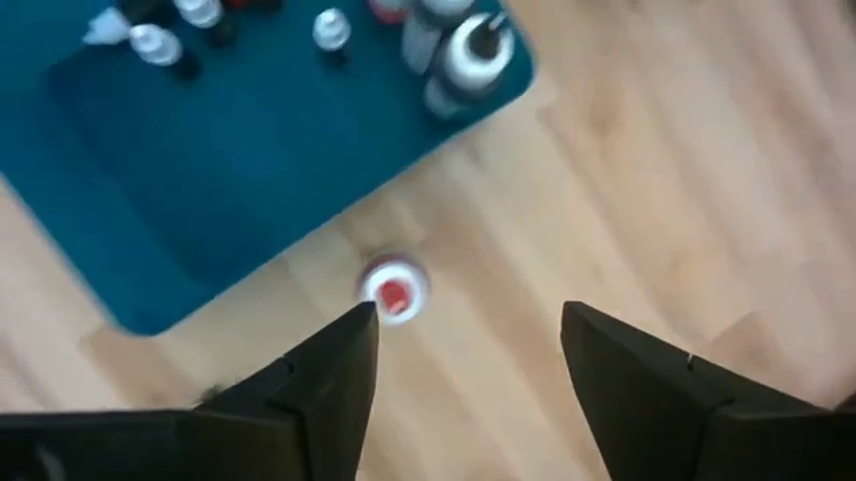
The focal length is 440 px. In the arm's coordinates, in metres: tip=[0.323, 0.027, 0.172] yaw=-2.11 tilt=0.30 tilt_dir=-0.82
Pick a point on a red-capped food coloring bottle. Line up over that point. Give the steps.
Red-capped food coloring bottle: at (393, 278)
Where the gripper would land: (421, 250)
Offset right in the image ≈ -0.019 m
Offset up in the image ≈ -0.017 m
Image right, in the arm's axes = (cos(yaw), sin(yaw)) = (cos(-2.11), sin(-2.11)) = (-0.513, -0.858)
Image up, in the arm's axes = (-sin(yaw), cos(yaw)) = (0.858, -0.513)
Move = offset right × image right + offset up × image up = -0.019 × (-0.513, -0.858) + (-0.017) × (0.858, -0.513) = (-0.005, 0.025) m
Goal = tip + move = (0.323, 0.027) + (-0.005, 0.025) = (0.318, 0.052) m
Distance to move = √((-0.005)² + 0.025²) = 0.025 m
Lined up already (within 0.02 m)? 0.025 ≥ 0.02, so no
